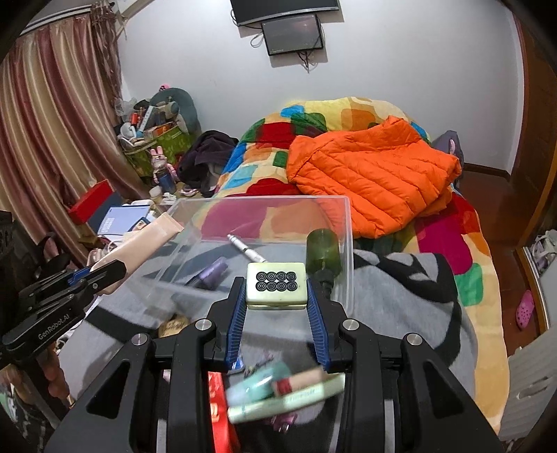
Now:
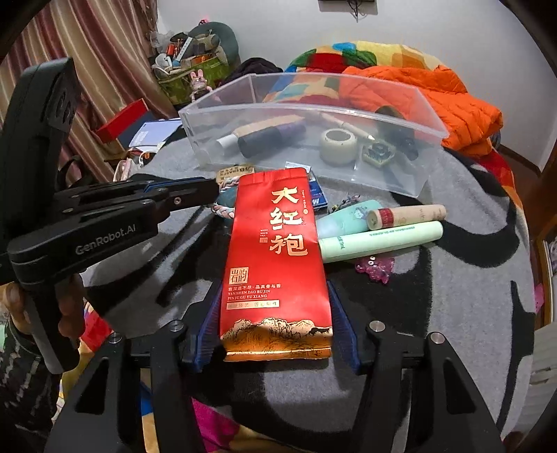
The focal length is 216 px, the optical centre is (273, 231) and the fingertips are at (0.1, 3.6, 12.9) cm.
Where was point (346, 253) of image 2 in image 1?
[249, 418]
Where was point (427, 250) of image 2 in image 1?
[336, 398]
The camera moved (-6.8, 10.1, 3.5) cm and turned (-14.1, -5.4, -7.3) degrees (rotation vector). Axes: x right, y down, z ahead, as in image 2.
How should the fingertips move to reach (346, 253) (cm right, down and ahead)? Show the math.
Match in image 1: (249, 418)
Lens distortion: too large to triangulate
Depth ~ 12.6 cm
Right of the camera ~ 4.5 cm
Down from the camera ~ 1.3 cm
From the fingertips = (right, down, depth) - fingertips = (4.5, 1.3, 12.6) - (0.1, 3.6, 12.9) = (4.4, -2.3, -0.3) cm
Would the fingertips close on that exact spot? no
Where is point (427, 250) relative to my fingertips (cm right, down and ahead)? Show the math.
Match in image 1: (336, 398)
Lens distortion: too large to triangulate
Depth ~ 13.5 cm
Right of the camera ~ 11.9 cm
Down from the camera ~ 1.5 cm
From the fingertips = (right, down, depth) - fingertips = (11.9, 1.5, 13.5) - (0.1, 3.6, 12.9) = (11.8, -2.1, 0.6) cm
Would the fingertips close on that exact spot? no
